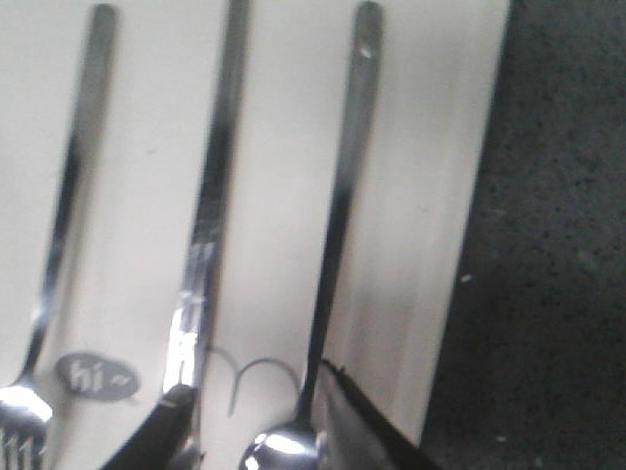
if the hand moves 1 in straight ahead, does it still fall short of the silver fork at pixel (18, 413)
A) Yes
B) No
A)
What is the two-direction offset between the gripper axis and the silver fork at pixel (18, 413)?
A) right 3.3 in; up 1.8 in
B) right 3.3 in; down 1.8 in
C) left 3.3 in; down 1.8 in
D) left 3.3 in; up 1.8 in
C)
